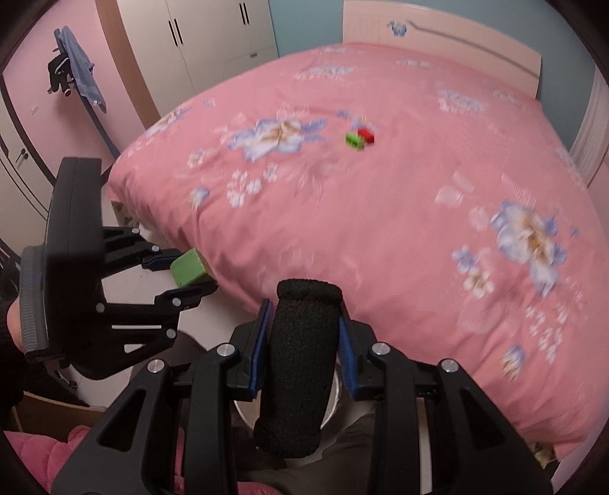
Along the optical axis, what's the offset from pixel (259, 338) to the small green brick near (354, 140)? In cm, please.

Roughly 35.6 centimetres farther from the camera.

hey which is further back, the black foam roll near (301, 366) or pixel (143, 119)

Pixel (143, 119) is deeper.

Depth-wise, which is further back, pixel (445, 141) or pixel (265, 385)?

Pixel (445, 141) is more distant.

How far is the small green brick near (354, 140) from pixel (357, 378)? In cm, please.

Straight line: 47.4 centimetres.

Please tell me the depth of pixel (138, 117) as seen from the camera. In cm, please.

Its depth is about 164.8 centimetres.

